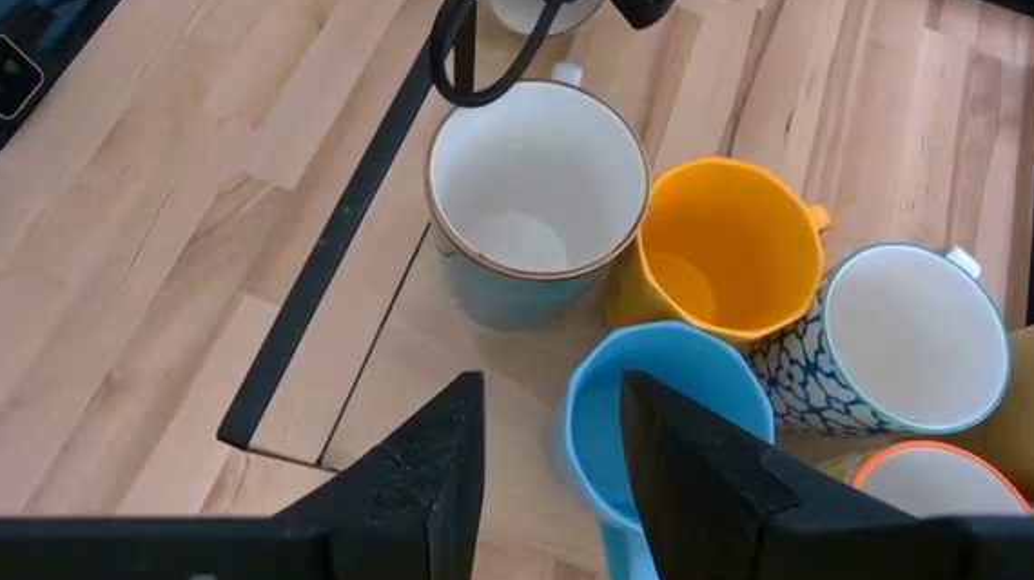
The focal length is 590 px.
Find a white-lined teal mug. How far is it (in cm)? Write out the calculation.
Location: (889, 363)
Edge pixels: (877, 245), (881, 434)
Span in pixels = √((881 - 877)² + (434 - 245)²) = 189 px
Actual span ≈ 8.5 cm
Depth = focal length × actual span / span in pixels = 590 × 8.5 / 189 = 26.5 cm
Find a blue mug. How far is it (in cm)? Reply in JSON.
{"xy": [695, 363], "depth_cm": 27.0}
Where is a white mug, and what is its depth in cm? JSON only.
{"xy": [537, 167], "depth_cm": 27.7}
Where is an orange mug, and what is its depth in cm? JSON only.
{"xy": [719, 270], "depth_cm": 34.5}
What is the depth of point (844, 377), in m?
0.246
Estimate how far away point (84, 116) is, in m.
0.417
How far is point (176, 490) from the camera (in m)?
0.347
